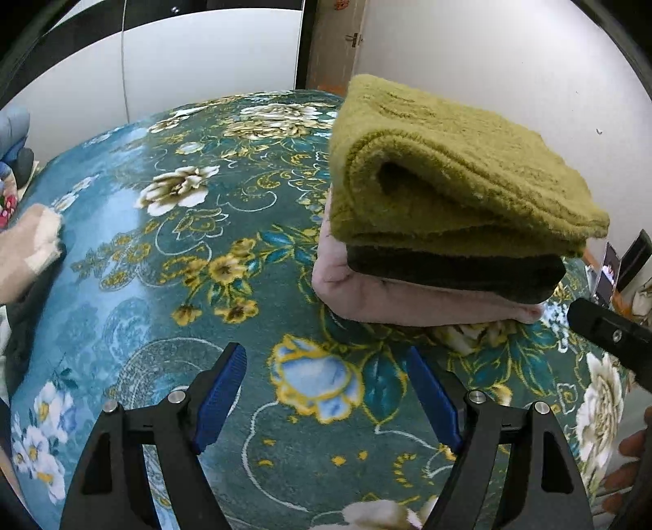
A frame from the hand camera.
the surface at [268, 435] distance to camera ... 17 centimetres
depth order the surface at [333, 341] vs the surface at [298, 158] - farther ... The surface at [298, 158]
camera-to-surface at [419, 410] distance ... 19 centimetres
sensor-to-surface at [351, 483] distance ... 15 centimetres
range the surface at [298, 158] to the surface at [268, 435] ... 46 centimetres
camera range to the surface at [459, 356] ... 23 centimetres
